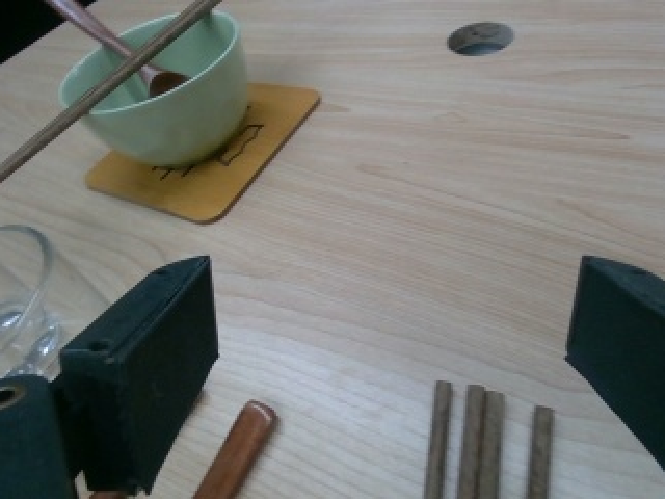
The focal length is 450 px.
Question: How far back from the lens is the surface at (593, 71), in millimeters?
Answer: around 284 mm

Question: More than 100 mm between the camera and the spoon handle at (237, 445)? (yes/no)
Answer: yes

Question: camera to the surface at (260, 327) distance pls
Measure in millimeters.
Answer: around 225 mm

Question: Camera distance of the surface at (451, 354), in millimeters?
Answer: around 191 mm

